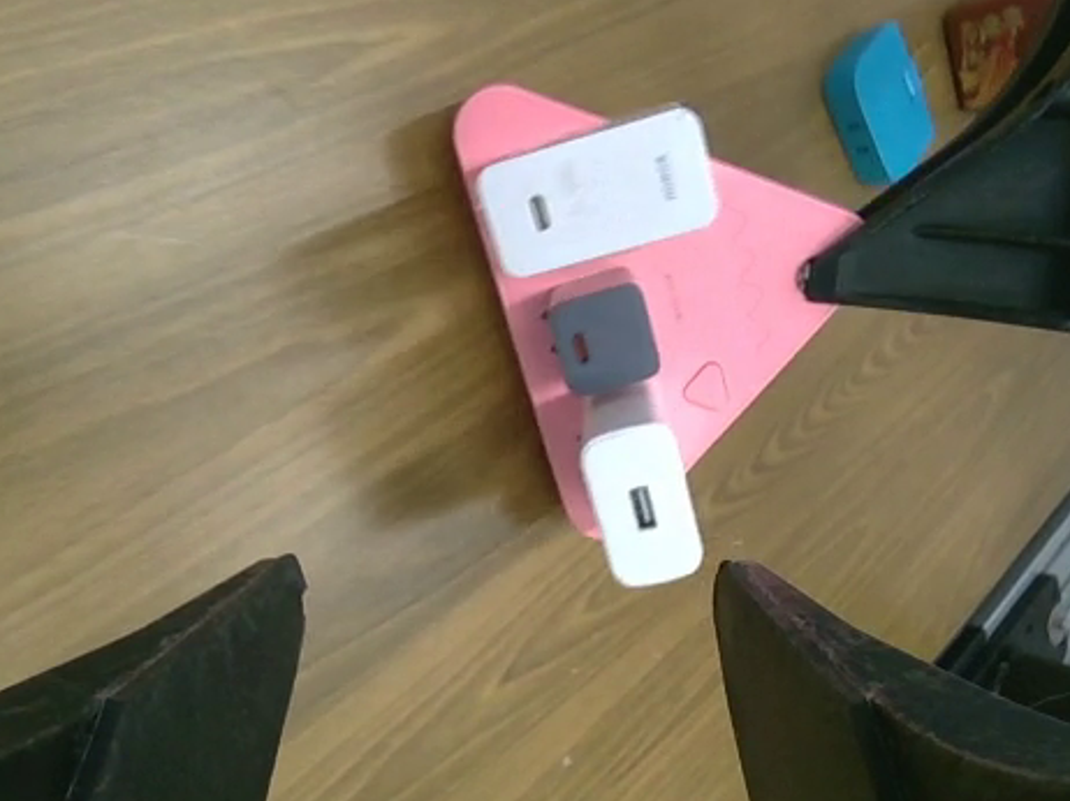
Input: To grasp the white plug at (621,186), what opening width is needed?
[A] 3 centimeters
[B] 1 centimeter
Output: [A] 3 centimeters
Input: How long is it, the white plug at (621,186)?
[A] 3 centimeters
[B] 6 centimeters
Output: [B] 6 centimeters
